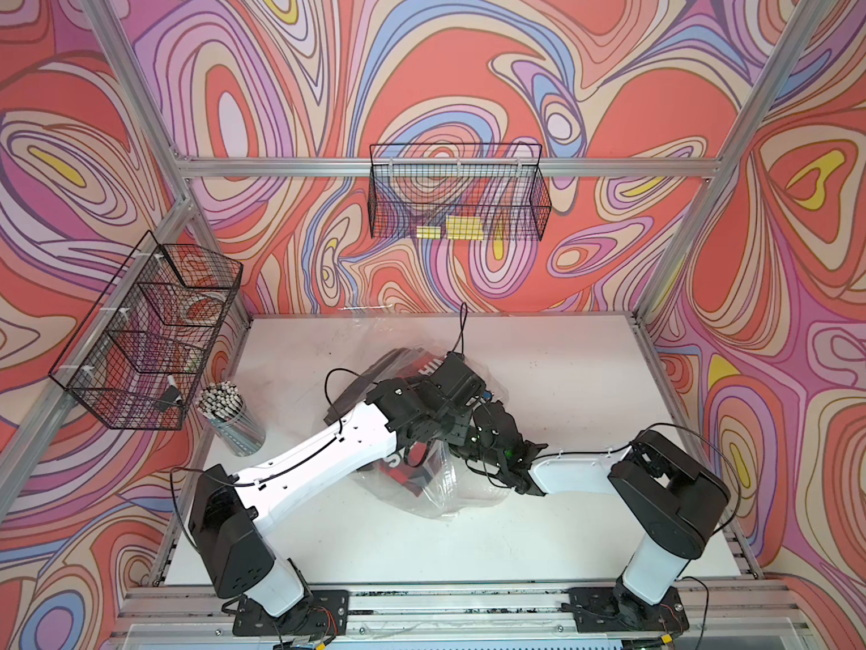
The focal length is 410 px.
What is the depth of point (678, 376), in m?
1.104
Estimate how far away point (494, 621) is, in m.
0.746
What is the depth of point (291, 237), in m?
1.076
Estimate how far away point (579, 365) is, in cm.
111.9
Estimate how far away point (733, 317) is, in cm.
89.8
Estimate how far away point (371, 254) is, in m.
1.119
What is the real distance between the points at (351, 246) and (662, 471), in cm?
86.8
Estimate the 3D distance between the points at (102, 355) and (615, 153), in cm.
107.9
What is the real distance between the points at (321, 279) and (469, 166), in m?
0.516
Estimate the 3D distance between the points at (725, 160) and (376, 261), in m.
0.833
